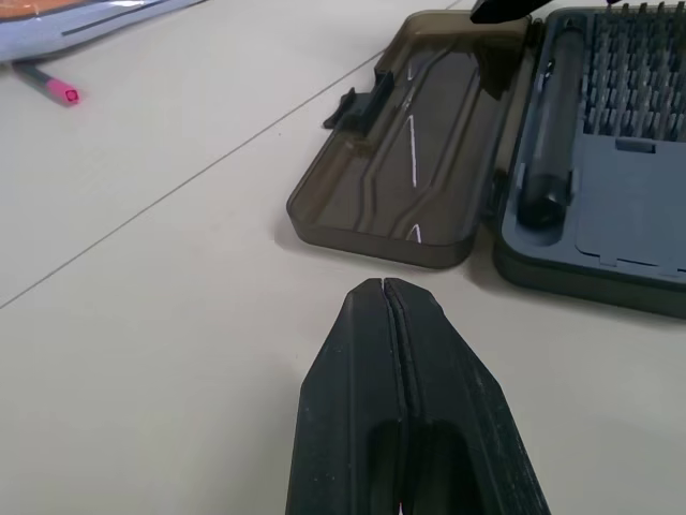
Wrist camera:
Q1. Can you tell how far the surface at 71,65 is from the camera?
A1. It's 0.408 meters away.

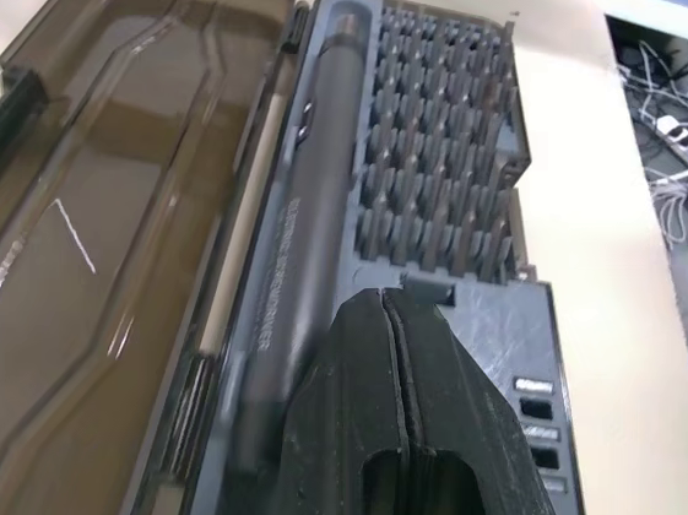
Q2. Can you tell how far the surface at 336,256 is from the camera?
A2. It's 0.120 meters away.

